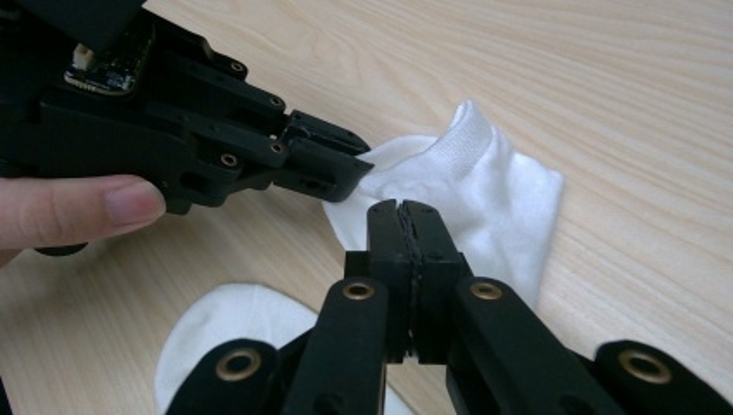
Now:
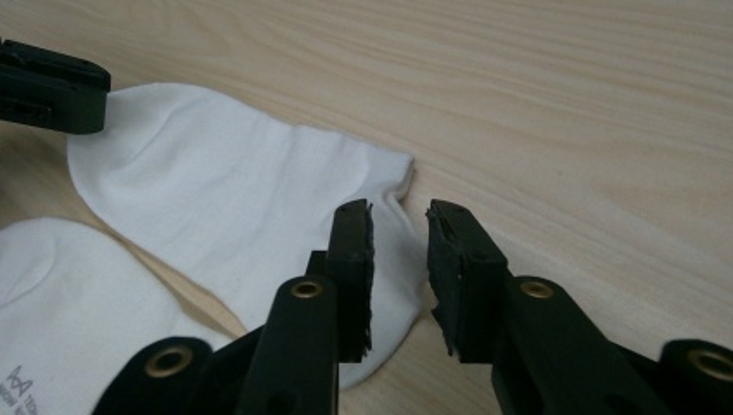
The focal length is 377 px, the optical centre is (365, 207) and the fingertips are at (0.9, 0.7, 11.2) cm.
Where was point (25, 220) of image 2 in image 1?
[234, 284]
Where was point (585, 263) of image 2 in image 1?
out of view
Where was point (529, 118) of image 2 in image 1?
out of view
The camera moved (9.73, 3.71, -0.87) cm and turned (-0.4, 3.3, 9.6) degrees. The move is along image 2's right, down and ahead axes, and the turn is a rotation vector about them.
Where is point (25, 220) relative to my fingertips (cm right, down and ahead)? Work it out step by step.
In image 1: (234, 284)
Lens distortion: small
With the camera's turn undone = (234, 284) rotated by (0.4, -3.3, -9.6) degrees = (224, 306)
Disparity in x = 224 - 25 = 199 px
Pixels from centre = 224 - 365 = -141 px
Depth = (focal length × move right - pixels from centre × move ahead) / disparity = (377 × 9.73 - (-141) × (-0.87)) / 199 = (3668.21 - 122.67) / 199 = 3545.54 / 199 = 17.8 cm
Right of the camera ≈ -16.3 cm
Down from the camera ≈ 0.6 cm
From the fingertips = (right, down, depth) - fingertips = (-16.3, 0.6, 17.8) - (0.9, 0.7, 11.2) = (-17.2, -0.1, 6.6) cm
Between the fingers? no
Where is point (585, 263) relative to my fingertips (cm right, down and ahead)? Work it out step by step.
In image 1: out of view, so can't triangulate
Depth ≈ 12.3 cm
Right of the camera = (x - centre x) × depth / focal length = (585 - 365) × 12.3 / 377 = 7.2 cm
Down from the camera = (y - centre y) × depth / focal length = (263 - 207) × 12.3 / 377 = 1.8 cm
From the fingertips = (right, down, depth) - fingertips = (7.2, 1.8, 12.3) - (0.9, 0.7, 11.2) = (6.3, 1.1, 1.1) cm
Between the fingers? no
